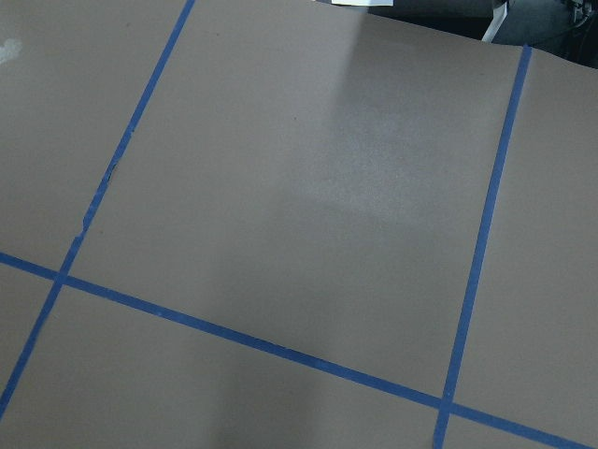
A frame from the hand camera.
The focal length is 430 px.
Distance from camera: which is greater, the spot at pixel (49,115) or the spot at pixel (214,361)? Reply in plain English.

Of the pair the spot at pixel (49,115) and the spot at pixel (214,361), the one farther out is the spot at pixel (49,115).

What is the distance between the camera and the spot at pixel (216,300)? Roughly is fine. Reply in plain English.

From the look of it, the spot at pixel (216,300) is 17 inches from the camera.

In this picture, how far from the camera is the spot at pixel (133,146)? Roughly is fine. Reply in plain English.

The spot at pixel (133,146) appears at a camera distance of 19 inches.

